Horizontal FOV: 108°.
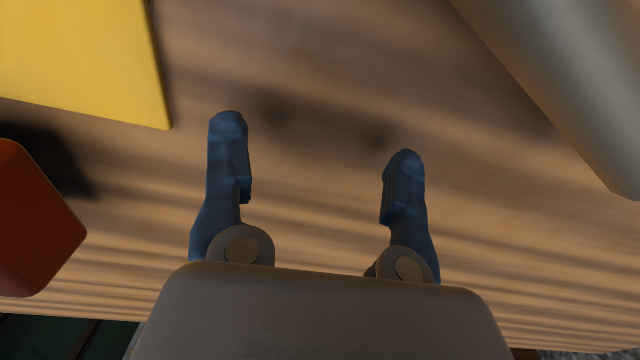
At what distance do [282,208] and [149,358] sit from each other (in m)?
0.16

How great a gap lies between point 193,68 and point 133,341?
2578 mm

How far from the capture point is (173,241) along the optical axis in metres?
0.23

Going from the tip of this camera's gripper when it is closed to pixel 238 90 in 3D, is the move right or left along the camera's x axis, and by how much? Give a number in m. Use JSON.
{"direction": "left", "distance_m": 0.044}

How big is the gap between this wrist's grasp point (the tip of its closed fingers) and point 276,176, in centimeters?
6.0

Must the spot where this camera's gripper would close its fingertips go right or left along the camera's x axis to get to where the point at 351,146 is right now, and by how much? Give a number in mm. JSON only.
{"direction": "right", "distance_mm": 20}

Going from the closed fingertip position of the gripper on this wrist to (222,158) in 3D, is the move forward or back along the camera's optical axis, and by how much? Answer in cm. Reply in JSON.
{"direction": "back", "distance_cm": 3.3}

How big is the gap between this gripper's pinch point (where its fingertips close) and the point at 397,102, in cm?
5.1

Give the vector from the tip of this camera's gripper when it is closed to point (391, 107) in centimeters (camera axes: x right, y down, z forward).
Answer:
(4.0, -2.4, 1.0)

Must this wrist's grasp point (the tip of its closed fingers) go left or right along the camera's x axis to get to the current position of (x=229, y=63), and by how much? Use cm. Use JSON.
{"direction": "left", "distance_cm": 4.6}

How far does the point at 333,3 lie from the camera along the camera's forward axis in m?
0.10

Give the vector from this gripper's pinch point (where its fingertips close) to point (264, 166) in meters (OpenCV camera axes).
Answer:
(-0.039, 0.008, 0.042)

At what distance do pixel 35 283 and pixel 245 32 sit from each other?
18.6cm

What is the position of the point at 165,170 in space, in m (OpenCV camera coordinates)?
(-0.110, -0.007, 0.166)

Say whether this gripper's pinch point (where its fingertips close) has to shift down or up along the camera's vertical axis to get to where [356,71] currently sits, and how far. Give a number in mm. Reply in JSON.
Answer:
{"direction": "up", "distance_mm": 38}

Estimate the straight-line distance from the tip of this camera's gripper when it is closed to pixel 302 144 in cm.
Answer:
3.1

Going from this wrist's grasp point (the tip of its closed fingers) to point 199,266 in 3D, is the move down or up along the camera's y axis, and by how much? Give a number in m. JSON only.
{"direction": "down", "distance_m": 0.034}

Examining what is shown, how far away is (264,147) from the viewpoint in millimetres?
152

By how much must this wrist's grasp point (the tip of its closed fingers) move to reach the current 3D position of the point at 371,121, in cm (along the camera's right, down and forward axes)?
(3.0, -1.8, 1.7)

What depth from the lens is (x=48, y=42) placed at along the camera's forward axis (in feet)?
0.34
